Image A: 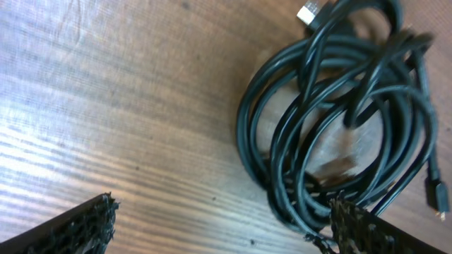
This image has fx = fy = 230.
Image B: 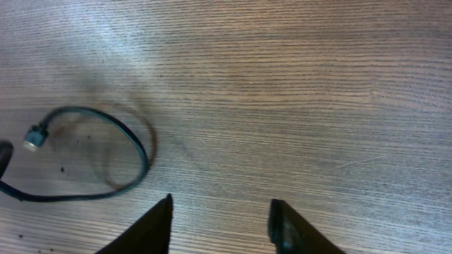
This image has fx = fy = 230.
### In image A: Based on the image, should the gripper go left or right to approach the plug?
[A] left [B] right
B

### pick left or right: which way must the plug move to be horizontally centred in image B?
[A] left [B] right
B

